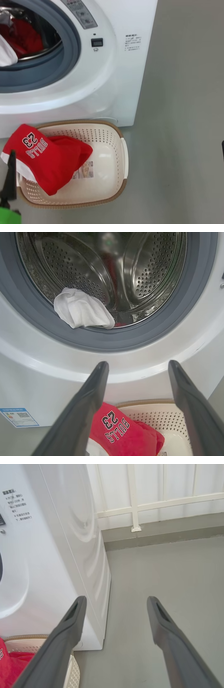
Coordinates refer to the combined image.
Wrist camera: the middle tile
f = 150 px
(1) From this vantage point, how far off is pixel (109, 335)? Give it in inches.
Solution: 13.7 in.
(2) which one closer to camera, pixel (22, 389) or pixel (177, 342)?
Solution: Pixel (177, 342).
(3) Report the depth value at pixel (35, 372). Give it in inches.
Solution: 13.3 in.
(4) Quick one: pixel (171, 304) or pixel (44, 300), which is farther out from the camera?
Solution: Pixel (44, 300).
